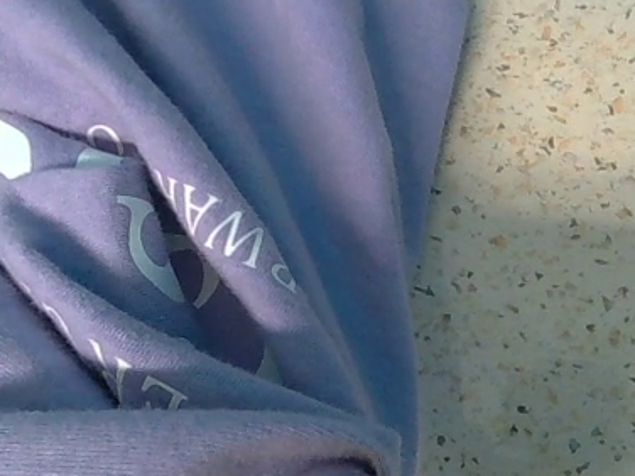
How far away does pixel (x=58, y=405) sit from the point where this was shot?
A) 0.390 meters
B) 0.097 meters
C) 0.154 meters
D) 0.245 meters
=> B)
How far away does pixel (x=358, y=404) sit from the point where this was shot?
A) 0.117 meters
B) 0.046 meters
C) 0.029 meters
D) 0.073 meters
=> A)
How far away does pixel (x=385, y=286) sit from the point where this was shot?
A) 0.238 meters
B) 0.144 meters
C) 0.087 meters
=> B)
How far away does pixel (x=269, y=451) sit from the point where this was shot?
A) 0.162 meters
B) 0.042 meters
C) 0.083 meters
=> C)
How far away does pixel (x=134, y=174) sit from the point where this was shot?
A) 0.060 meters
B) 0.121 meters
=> B)
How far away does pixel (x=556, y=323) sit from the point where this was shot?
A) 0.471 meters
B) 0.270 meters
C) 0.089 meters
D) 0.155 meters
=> D)
